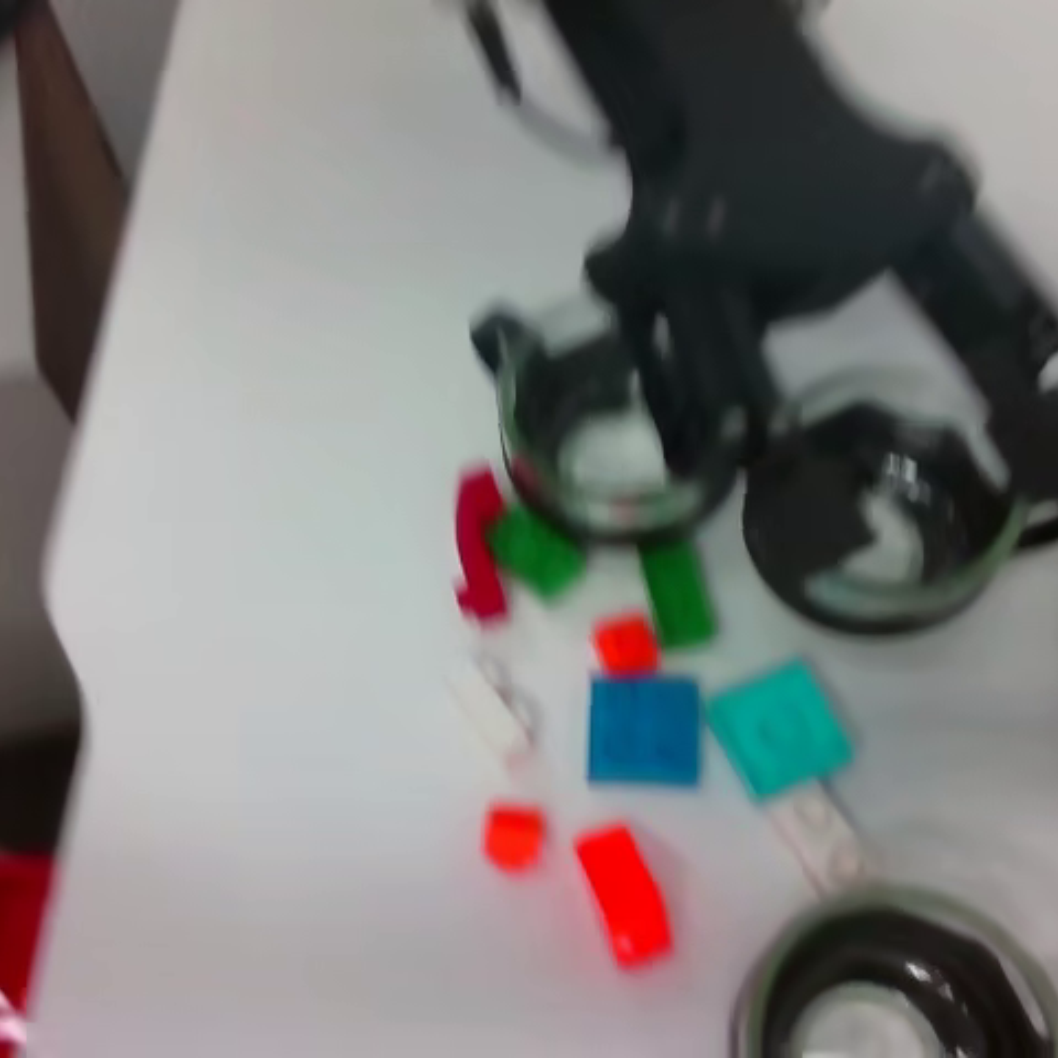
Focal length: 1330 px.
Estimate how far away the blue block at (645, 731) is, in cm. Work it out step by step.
Real size ≈ 3.1 cm
Edge pixels: (589, 731), (699, 731)
Size in pixels = 699 - 589 = 110 px
Depth = focal length * real size / size in pixels = 1330 * 3.1 / 110 = 37.5 cm
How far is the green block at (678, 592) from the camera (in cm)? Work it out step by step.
Real size ≈ 3.2 cm
Edge pixels: (668, 546), (690, 645)
Size in pixels = sqrt((690 - 668)^2 + (645 - 546)^2) = 101 px
Depth = focal length * real size / size in pixels = 1330 * 3.2 / 101 = 42.1 cm
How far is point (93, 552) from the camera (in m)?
0.42
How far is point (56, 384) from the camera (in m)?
0.72
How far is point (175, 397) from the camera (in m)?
0.45
